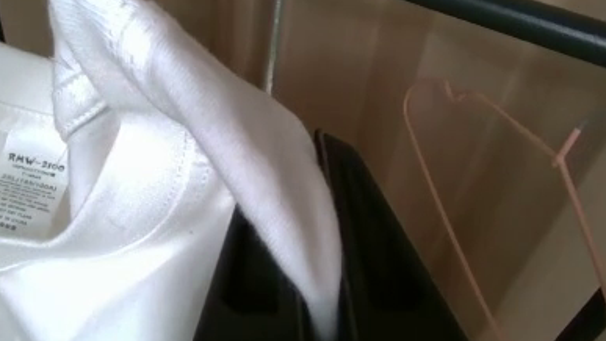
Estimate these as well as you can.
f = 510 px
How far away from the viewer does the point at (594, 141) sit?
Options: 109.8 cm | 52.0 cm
52.0 cm
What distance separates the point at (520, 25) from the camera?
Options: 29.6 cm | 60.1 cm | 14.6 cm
29.6 cm
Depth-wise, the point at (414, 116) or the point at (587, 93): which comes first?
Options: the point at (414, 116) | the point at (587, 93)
the point at (587, 93)
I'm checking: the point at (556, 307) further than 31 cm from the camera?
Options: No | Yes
Yes
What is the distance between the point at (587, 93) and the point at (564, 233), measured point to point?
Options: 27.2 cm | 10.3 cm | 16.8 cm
16.8 cm
